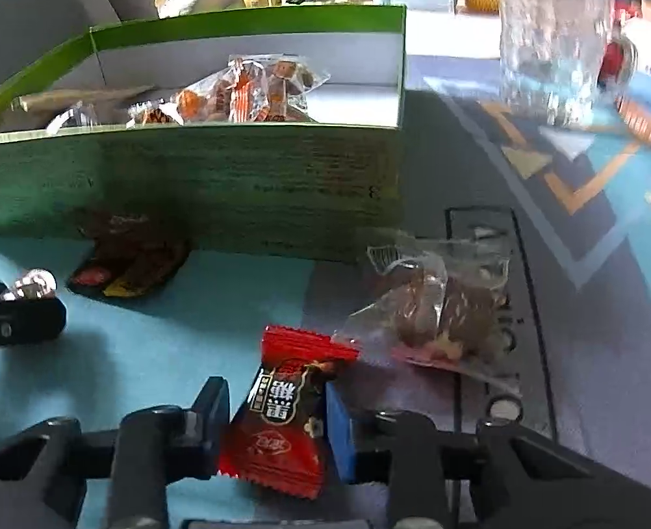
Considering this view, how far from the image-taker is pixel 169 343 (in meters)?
0.191

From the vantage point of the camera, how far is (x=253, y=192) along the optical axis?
0.202 m

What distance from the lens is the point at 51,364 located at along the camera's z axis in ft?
0.599

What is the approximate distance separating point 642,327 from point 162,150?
0.225m

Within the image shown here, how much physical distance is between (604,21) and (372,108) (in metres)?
0.183

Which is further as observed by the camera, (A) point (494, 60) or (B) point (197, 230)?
(A) point (494, 60)

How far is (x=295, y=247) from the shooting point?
0.220 m

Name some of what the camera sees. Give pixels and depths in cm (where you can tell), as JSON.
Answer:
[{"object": "red candy packet", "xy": [280, 420], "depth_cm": 12.9}, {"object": "glass mug", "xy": [554, 48]}]

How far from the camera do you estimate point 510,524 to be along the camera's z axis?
0.179ft

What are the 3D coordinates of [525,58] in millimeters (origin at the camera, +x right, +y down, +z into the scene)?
(142, -143, 296)

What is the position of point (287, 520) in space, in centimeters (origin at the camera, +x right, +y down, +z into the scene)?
(-1.0, 7.7, 13.1)

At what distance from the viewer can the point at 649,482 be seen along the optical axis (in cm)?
13.2

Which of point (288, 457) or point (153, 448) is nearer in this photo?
point (153, 448)

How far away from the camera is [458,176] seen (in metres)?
0.269

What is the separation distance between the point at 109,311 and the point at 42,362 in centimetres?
4.0

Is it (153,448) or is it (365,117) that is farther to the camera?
(365,117)

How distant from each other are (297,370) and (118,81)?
1.201ft

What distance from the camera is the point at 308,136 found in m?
0.178
